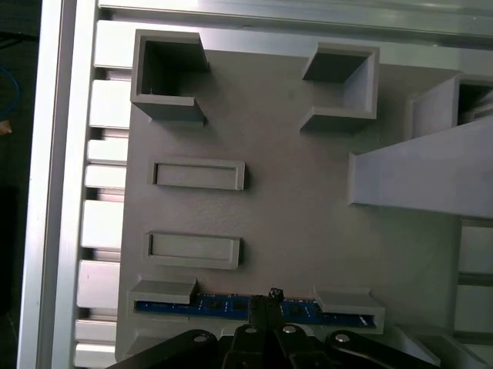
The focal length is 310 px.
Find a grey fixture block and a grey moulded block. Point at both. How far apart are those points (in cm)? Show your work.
Grey fixture block: at (166, 249), depth ≈ 18.4 cm
Grey moulded block: at (165, 55), depth ≈ 17.2 cm
Difference in the image plane ≈ 11.2 cm
Depth difference = 18.4 - 17.2 = 1.2 cm
Total distance = sqrt(difference in the image plane^2 + depth difference^2) = sqrt(11.2^2 + 1.2^2) = 11.3 cm
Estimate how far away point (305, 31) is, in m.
0.20
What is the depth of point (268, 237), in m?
0.19
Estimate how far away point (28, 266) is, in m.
0.20
